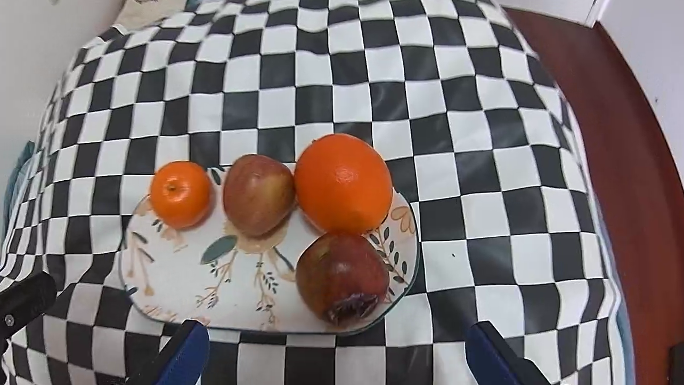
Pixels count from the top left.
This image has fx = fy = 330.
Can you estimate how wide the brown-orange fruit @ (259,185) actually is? 5.9 centimeters
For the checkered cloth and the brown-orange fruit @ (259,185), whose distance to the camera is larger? the checkered cloth
